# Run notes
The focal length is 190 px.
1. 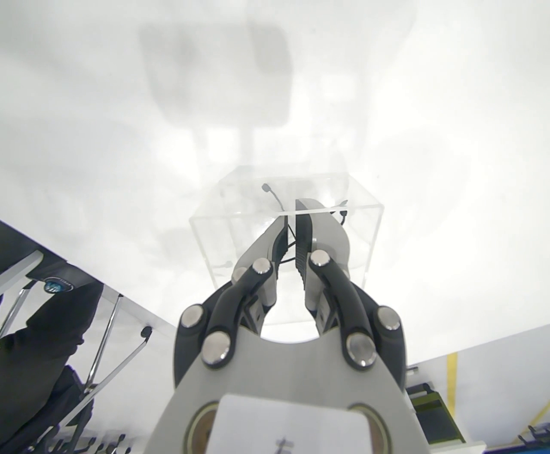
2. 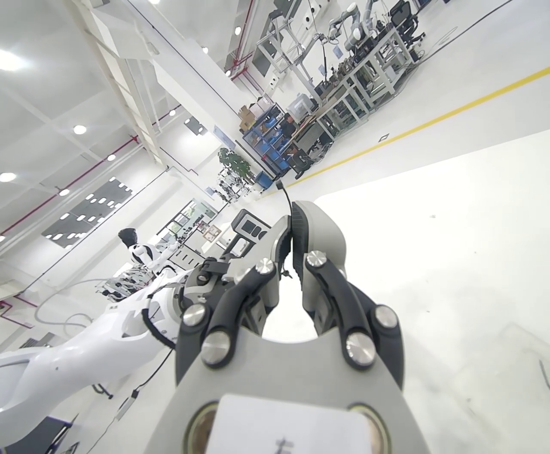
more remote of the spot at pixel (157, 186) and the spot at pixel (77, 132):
the spot at pixel (157, 186)
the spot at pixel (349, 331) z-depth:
2.4 inches
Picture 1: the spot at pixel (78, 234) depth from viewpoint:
5.4 inches
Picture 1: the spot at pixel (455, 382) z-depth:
82.4 inches
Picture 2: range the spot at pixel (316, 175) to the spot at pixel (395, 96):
73.9 inches
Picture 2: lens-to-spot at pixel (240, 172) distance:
217.0 inches
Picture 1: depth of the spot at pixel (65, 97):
3.8 inches
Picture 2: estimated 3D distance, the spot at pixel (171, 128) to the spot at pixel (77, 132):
86.7 inches
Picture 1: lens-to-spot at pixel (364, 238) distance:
6.2 inches
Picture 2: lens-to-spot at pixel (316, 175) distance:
137.3 inches
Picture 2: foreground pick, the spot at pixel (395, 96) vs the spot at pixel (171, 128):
the spot at pixel (395, 96)
